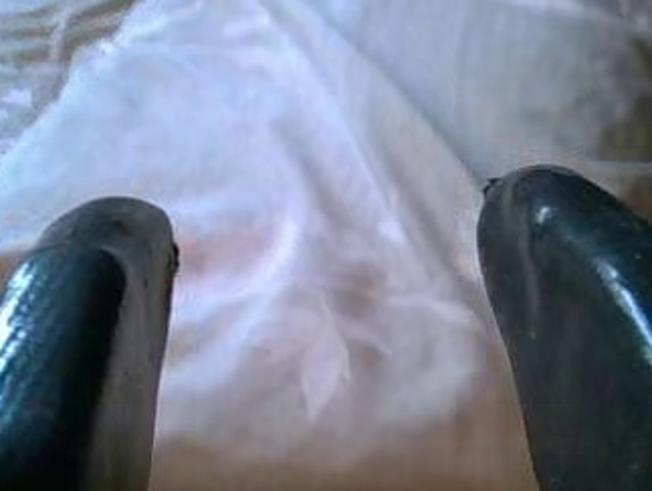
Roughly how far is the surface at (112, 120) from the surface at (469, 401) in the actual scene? 27.3 centimeters.
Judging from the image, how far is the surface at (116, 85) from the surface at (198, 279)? 19.1 centimeters.
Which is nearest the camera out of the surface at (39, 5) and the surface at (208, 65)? The surface at (208, 65).
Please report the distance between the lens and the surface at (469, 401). 26.7 centimeters.
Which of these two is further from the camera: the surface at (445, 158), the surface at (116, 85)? The surface at (116, 85).
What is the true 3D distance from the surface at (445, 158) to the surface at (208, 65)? 18.2 centimeters.
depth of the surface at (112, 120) 44.8 centimeters.
